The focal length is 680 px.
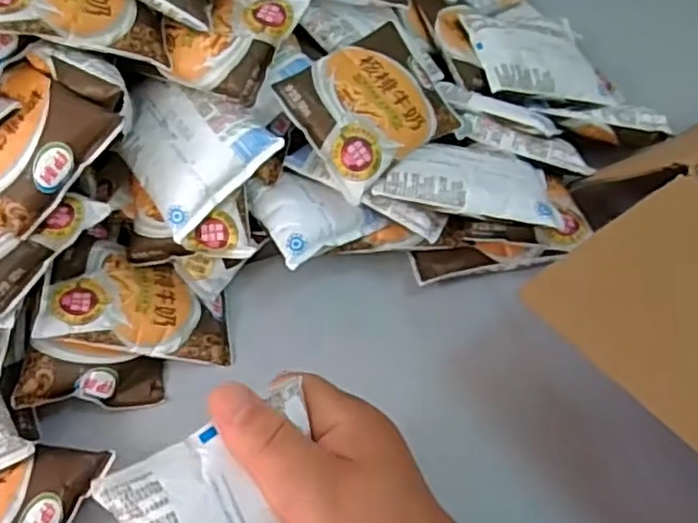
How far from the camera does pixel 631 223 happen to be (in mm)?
400

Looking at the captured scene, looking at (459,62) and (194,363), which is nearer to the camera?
(194,363)

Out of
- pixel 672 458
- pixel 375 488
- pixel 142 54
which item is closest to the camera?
pixel 375 488

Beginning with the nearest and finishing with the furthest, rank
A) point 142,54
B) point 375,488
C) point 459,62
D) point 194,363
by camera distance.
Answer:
point 375,488 < point 142,54 < point 194,363 < point 459,62

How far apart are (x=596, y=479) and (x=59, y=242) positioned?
0.35m

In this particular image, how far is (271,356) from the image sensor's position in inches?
18.84

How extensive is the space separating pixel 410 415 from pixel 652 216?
0.19 meters

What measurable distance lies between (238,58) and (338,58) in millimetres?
78

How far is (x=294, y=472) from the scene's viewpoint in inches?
10.78

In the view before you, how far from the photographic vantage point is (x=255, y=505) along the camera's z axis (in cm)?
28.0

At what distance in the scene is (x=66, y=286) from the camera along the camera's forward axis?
443 mm

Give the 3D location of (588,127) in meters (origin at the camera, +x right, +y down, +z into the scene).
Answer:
(0.201, -0.113, 0.580)

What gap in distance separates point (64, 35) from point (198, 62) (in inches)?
3.37

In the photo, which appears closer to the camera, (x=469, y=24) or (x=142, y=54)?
(x=142, y=54)

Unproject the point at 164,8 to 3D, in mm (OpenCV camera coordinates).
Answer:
(-119, -163, 425)

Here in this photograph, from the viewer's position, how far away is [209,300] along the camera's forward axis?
495 mm

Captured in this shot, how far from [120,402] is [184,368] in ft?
0.15

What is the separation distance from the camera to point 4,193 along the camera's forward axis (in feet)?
1.29

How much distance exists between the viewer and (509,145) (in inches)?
20.86

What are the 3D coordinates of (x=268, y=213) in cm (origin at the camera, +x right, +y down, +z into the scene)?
(-5.8, -3.4, 48.1)

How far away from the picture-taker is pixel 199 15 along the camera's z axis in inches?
17.17

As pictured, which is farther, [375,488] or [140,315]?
[140,315]

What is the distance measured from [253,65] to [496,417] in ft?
0.91
